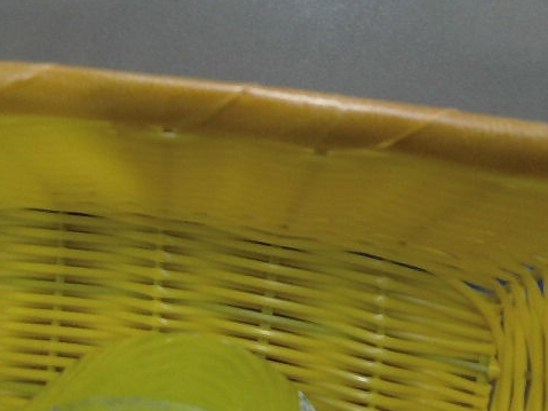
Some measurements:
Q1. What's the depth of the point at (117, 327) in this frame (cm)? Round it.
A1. Approximately 17cm.

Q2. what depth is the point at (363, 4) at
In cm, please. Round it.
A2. Approximately 18cm.

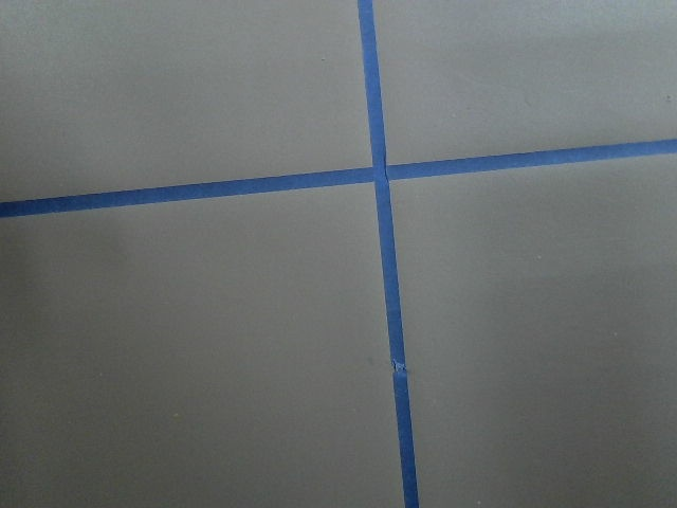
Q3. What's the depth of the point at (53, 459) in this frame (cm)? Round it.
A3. Approximately 34cm.

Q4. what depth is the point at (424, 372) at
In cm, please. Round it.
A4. Approximately 34cm.

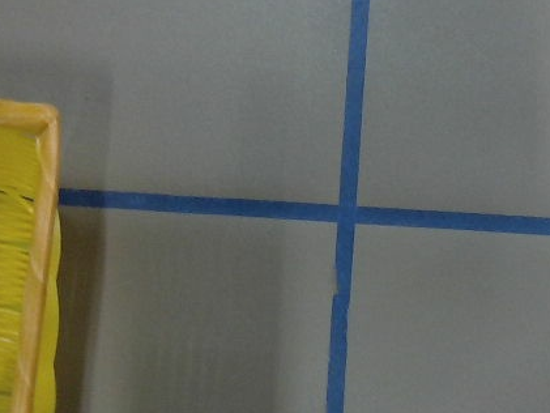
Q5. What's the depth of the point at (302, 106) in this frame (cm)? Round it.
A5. Approximately 35cm.

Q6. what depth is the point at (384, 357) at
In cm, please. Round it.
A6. Approximately 34cm.

